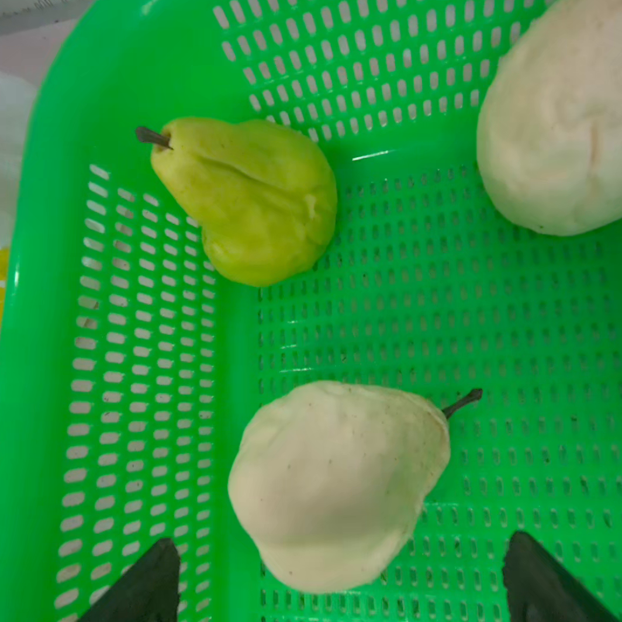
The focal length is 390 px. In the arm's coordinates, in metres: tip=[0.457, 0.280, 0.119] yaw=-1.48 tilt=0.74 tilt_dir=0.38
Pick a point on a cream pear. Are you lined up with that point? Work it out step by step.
Cream pear: pixel (334, 483)
Where the gripper would land if lowered straight down: (362, 532)
Error right in the picture ≈ -0.008 m
Error up in the picture ≈ 0.014 m
Picture right, in the arm's axes = (cos(yaw), sin(yaw)) = (cos(-1.48), sin(-1.48)) = (0.091, -0.996)
Picture up, in the arm's axes = (-sin(yaw), cos(yaw)) = (0.996, 0.091)
Move = error right · picture right + error up · picture up = -0.008 · (0.091, -0.996) + 0.014 · (0.996, 0.091) = (0.013, 0.009) m
Goal = tip + move = (0.457, 0.280) + (0.013, 0.009) = (0.470, 0.289) m
Distance to move = √(0.013² + 0.009²) = 0.016 m
Lined up (within 0.02 m)? 0.016 < 0.02, so yes
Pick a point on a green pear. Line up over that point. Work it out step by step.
Green pear: pixel (249, 197)
Where the gripper would land if lowered straight down: (362, 532)
Error right in the picture ≈ -0.043 m
Error up in the picture ≈ 0.111 m
Picture right, in the arm's axes = (cos(yaw), sin(yaw)) = (cos(-1.48), sin(-1.48)) = (0.091, -0.996)
Picture up, in the arm's axes = (-sin(yaw), cos(yaw)) = (0.996, 0.091)
Move = error right · picture right + error up · picture up = -0.043 · (0.091, -0.996) + 0.111 · (0.996, 0.091) = (0.107, 0.053) m
Goal = tip + move = (0.457, 0.280) + (0.107, 0.053) = (0.564, 0.333) m
Distance to move = √(0.107² + 0.053²) = 0.119 m
Already lined up (within 0.02 m)? 0.119 ≥ 0.02, so no
